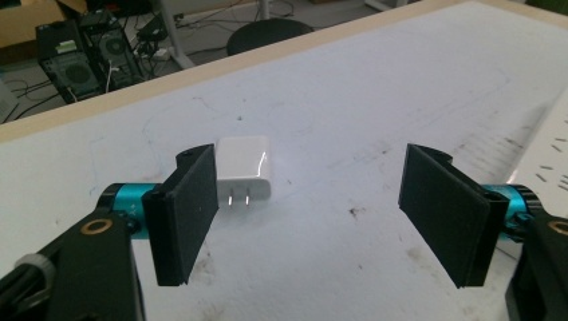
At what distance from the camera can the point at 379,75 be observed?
360 mm

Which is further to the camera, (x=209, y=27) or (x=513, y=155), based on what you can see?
(x=209, y=27)

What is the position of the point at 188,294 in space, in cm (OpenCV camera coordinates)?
(-6.1, 8.7, 18.4)

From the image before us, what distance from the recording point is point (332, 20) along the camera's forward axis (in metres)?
2.186

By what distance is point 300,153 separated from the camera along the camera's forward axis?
27.0 cm

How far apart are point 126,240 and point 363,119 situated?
0.273 metres

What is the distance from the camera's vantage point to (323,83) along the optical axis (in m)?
0.351

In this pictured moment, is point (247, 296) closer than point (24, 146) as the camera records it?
Yes

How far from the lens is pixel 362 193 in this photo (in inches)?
9.30

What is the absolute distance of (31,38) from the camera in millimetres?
1708

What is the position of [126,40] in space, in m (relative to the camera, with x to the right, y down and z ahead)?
(-0.752, -0.571, 1.385)

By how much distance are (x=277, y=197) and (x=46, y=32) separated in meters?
1.586

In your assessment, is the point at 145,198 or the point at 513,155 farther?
the point at 513,155

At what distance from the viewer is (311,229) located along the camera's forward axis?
21.5 centimetres

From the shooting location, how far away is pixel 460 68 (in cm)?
36.8

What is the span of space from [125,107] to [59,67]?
113.0 centimetres

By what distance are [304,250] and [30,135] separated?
305 mm

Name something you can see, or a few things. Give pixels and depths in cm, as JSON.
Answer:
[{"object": "adapter", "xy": [245, 167], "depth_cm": 22.4}]
